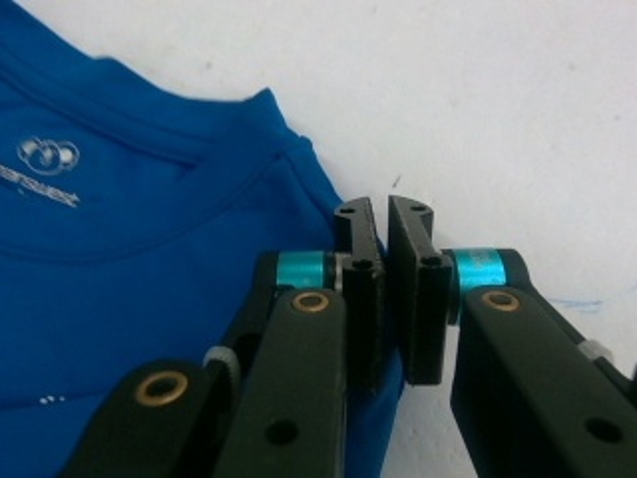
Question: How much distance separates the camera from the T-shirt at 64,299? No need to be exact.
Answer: 112 millimeters

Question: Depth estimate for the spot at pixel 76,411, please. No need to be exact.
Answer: 101 millimeters

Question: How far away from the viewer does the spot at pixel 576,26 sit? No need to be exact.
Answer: 148 millimeters

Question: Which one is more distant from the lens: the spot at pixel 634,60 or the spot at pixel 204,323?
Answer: The spot at pixel 634,60

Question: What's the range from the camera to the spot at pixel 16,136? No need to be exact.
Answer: 131 millimeters

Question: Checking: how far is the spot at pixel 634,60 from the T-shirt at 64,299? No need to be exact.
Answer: 189 millimeters

